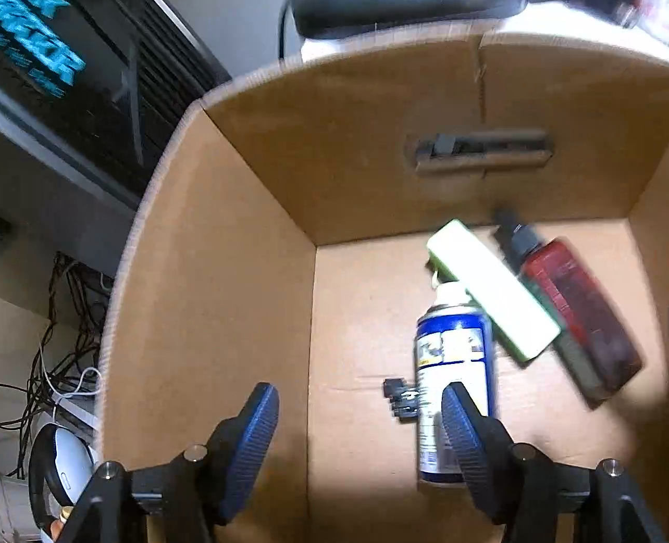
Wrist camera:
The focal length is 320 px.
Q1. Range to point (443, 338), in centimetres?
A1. Roughly 16.3 centimetres from the viewpoint.

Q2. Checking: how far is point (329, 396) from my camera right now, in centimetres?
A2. About 21.9 centimetres from the camera.

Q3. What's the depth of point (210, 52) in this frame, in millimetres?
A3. Estimated at 228 millimetres.

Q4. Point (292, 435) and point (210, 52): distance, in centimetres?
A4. Best guess: 32.2 centimetres.

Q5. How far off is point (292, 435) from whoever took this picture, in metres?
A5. Point (292, 435) sits about 0.192 metres away.

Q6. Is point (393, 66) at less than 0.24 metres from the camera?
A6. yes

